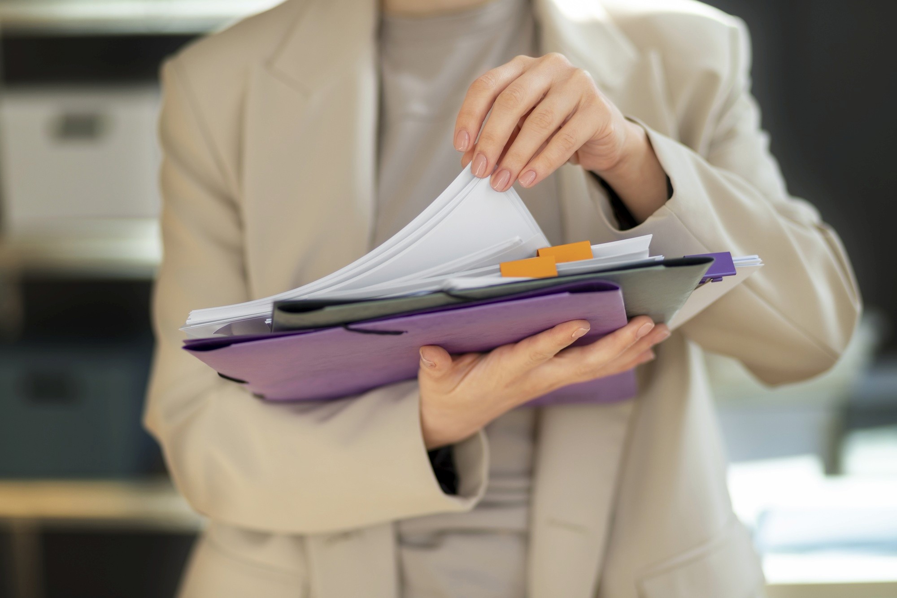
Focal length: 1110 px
The camera is separated from the purple folder located at x=402, y=343 by 0.737 m.
The stack of paper located at x=453, y=303 has a depth from the camera of 0.677 m.
For the point at x=674, y=123 versus the point at x=496, y=163, the deeper object is the point at x=674, y=123.
The z-distance from the camera to the point at x=800, y=279 is 0.879 m.
The camera's distance to the point at x=354, y=88 comes out to 0.970 m.
The direct distance between the stack of paper located at x=453, y=303 and the purple folder located at x=402, y=343 works out to 0.073 m.
The estimated distance from the point at x=496, y=163 to the point at x=354, y=88 is 0.284 m.
